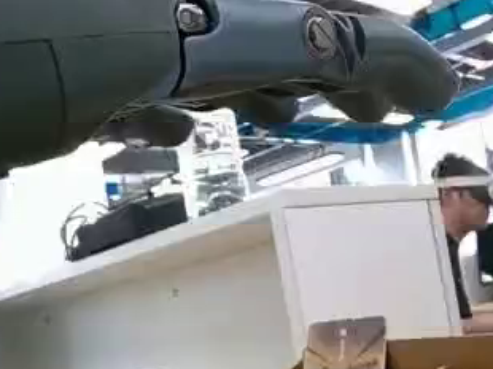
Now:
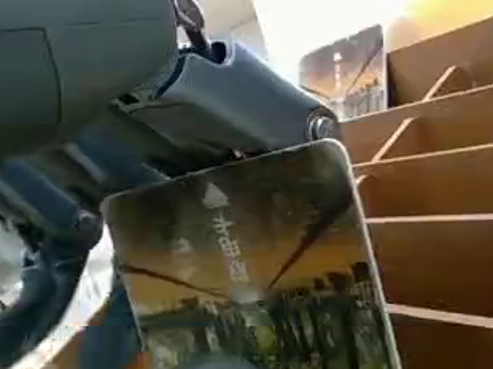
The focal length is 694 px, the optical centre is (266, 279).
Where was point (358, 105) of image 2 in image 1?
out of view
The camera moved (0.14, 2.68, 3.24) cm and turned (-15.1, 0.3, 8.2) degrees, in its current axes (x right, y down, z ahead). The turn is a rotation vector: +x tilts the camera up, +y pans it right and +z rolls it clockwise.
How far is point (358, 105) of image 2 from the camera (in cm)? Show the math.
Match in image 1: out of view, so can't triangulate
Depth by eye ≈ 27.3 cm
